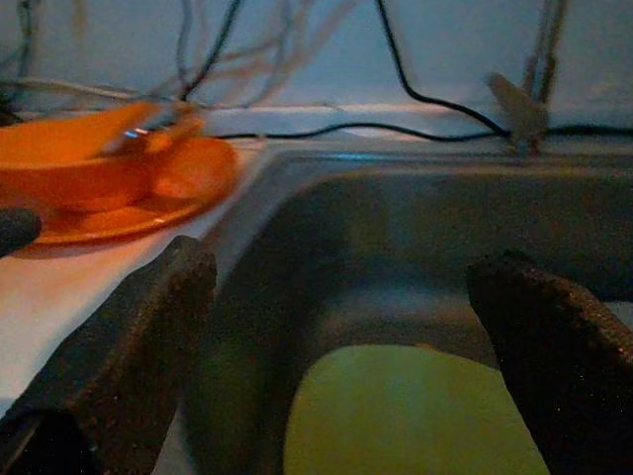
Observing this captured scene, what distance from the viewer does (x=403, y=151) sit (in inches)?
16.97

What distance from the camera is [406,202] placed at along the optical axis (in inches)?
16.15

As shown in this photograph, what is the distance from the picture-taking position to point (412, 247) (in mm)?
428

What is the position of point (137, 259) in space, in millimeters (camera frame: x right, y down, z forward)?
(-124, 19, 274)

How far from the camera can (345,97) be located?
472 mm

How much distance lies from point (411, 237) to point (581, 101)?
23.7cm

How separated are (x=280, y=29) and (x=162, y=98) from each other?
6.87 inches

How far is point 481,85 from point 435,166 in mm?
112

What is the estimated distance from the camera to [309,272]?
38.8 cm

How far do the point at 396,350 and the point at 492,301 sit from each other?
313mm

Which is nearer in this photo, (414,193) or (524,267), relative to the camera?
(524,267)

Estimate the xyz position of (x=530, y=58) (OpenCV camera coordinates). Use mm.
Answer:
(206, -168, 380)

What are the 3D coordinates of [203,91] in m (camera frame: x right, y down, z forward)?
(-0.141, -0.175, 0.490)

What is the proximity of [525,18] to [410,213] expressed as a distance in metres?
0.22

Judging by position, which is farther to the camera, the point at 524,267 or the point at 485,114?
the point at 485,114

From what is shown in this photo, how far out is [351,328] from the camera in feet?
1.38

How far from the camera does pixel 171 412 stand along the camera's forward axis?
73 millimetres

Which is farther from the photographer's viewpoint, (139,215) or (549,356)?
(139,215)

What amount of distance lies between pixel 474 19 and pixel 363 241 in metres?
0.25

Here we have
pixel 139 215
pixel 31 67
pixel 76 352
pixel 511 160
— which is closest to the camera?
pixel 76 352

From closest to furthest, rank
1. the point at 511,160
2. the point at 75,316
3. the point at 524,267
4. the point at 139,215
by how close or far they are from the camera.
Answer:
the point at 524,267 < the point at 75,316 < the point at 139,215 < the point at 511,160

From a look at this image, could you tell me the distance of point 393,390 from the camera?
345 millimetres

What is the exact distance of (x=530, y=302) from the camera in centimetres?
7.8
